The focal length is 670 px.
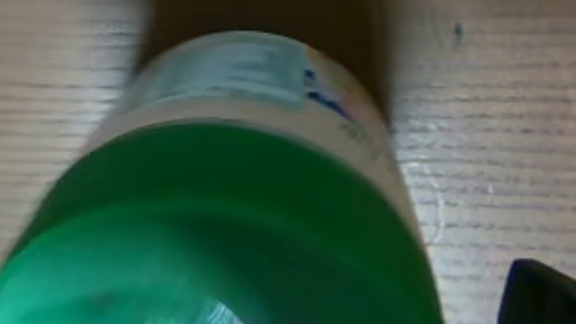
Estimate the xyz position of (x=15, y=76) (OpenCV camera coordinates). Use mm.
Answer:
(-69, -21, 160)

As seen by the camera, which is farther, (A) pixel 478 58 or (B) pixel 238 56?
(A) pixel 478 58

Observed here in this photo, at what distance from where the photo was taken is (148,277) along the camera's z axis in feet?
0.269

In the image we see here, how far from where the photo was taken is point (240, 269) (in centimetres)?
8.2

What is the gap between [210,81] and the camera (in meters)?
0.117

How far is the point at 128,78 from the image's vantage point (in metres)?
0.160

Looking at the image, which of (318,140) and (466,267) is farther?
(466,267)

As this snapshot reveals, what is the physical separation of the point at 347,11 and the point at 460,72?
0.029 meters

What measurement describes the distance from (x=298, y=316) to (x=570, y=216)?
109 millimetres

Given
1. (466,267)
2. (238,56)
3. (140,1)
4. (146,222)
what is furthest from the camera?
(466,267)

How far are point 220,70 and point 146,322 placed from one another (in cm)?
5.4

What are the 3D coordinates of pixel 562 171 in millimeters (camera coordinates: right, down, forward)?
(61, 1, 168)

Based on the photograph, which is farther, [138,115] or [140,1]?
[140,1]

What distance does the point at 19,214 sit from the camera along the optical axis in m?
0.176

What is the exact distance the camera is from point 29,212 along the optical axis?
176 mm

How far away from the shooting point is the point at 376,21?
0.504 ft

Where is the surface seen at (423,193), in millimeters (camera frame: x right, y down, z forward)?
(31, 7, 171)

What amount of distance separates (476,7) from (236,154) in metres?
0.085

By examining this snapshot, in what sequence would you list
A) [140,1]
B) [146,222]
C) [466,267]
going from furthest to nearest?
[466,267] > [140,1] > [146,222]

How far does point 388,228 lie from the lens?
0.094 meters

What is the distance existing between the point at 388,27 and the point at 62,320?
0.100 metres

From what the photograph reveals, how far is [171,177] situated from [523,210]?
11.1 cm

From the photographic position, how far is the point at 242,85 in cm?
11.4
